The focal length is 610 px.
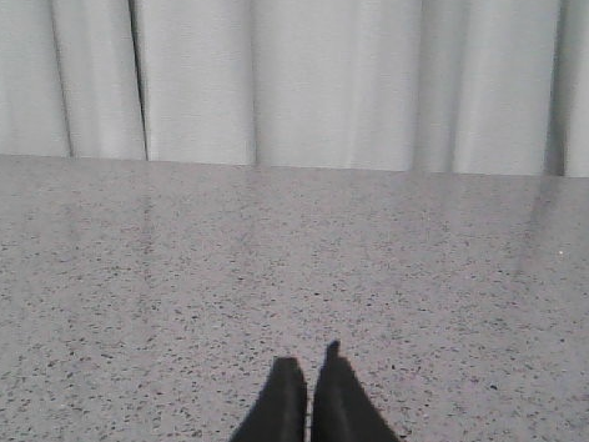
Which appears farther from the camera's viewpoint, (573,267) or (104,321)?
(573,267)

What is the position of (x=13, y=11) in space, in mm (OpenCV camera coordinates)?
(-254, -189, 571)

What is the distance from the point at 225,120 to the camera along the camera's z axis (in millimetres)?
604

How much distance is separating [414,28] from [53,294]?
395mm

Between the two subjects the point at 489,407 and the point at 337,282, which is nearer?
the point at 489,407

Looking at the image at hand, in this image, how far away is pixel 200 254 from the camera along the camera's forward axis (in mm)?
411

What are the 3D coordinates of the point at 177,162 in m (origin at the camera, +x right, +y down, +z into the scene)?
(-0.115, -0.057, 0.613)

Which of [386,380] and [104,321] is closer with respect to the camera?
[386,380]

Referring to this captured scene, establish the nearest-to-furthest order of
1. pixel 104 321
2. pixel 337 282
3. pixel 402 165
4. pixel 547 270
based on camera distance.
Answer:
pixel 104 321
pixel 337 282
pixel 547 270
pixel 402 165

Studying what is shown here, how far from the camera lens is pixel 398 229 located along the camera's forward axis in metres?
0.47

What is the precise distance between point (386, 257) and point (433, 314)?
0.08m

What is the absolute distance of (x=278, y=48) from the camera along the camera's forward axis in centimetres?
61.0

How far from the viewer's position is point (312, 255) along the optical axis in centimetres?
41.4

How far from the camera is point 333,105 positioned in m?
0.61

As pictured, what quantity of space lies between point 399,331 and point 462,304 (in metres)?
0.05

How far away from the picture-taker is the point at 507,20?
567mm

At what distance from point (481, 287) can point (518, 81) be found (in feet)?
0.98

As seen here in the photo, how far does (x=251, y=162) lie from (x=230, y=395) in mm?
381

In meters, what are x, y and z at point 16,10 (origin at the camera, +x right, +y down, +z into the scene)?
(-0.251, -0.190, 0.571)

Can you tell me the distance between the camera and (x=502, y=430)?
0.832 feet

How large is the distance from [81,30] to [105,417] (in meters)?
0.43

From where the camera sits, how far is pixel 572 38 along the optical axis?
59.8 centimetres

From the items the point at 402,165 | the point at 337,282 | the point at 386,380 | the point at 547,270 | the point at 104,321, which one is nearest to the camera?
the point at 386,380
